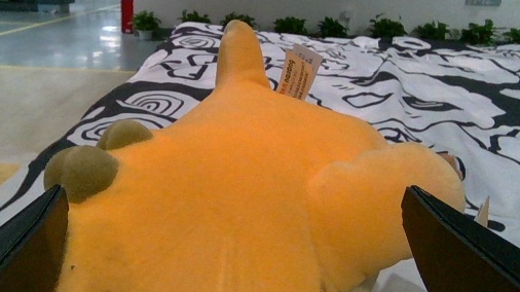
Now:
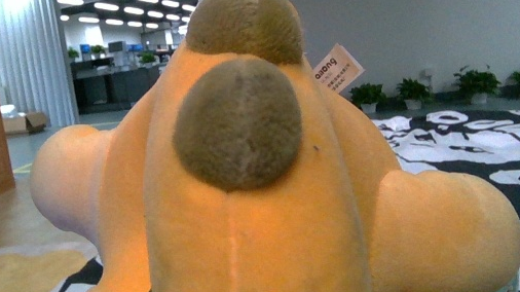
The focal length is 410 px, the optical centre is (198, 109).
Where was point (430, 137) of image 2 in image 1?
[408, 54]
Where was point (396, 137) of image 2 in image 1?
[374, 51]
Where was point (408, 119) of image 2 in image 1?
[376, 40]
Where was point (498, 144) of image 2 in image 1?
[481, 66]
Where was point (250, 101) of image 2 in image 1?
out of view
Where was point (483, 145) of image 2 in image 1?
[466, 66]
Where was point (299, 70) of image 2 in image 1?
moved
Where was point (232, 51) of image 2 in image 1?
out of view
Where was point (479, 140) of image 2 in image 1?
[459, 61]
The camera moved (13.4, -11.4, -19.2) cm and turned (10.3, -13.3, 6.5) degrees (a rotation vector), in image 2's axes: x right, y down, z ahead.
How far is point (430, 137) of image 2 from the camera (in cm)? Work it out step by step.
Match in image 1: (408, 54)
Lens distortion: small
Without the rotation = (408, 54) rotated by (-10.3, 13.3, -6.5) degrees = (538, 92)
Shift in x = 538 − 430 = 108 px
Pixels from centre = 538 − 198 = 340 px
Depth = (focal length × move right − pixels from centre × move ahead) ÷ shift = (410 × 13.4 − 340 × (-19.2)) ÷ 108 = (5494 − (-6528)) ÷ 108 = 12022 ÷ 108 = 111.3 cm
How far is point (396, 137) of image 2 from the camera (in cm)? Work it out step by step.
Match in image 1: (374, 51)
Lens distortion: small
Without the rotation = (374, 51) rotated by (-10.3, 13.3, -6.5) degrees = (493, 95)
Shift in x = 493 − 396 = 97 px
Pixels from centre = 493 − 198 = 295 px
Depth = (focal length × move right − pixels from centre × move ahead) ÷ shift = (410 × 13.4 − 295 × (-19.2)) ÷ 97 = (5494 − (-5664)) ÷ 97 = 11158 ÷ 97 = 115.0 cm
